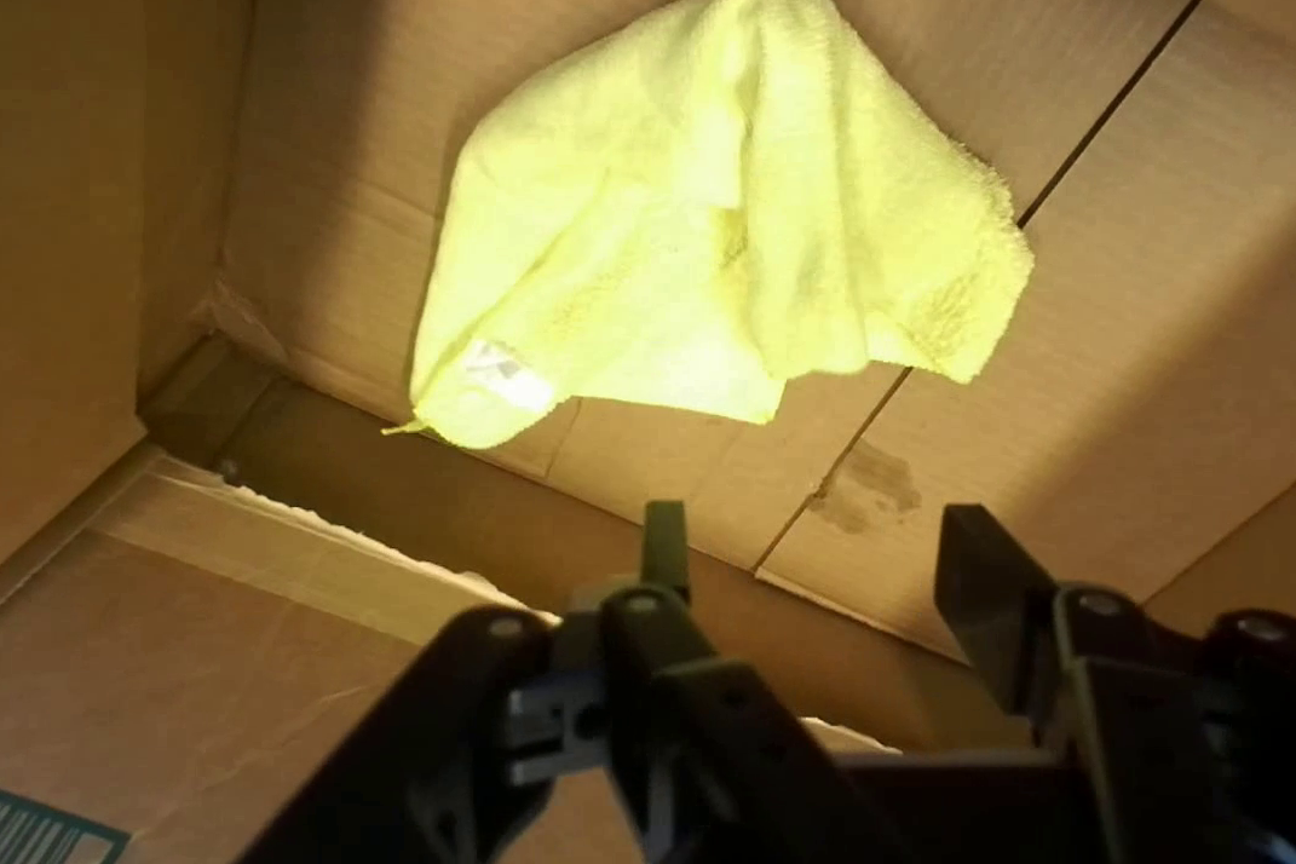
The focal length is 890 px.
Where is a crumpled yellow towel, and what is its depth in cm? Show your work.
Pixel: (663, 259)
Opposite edges: (440, 235), (1003, 183)
Size in the image = √((1003 − 440)² + (235 − 183)²) = 565 px
Physical size ≈ 20.6 cm
Depth = focal length × physical size ÷ size in the image = 890 × 20.6 ÷ 565 = 32.4 cm
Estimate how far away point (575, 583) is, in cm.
39.7
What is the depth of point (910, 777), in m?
0.093
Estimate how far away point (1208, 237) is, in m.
0.322
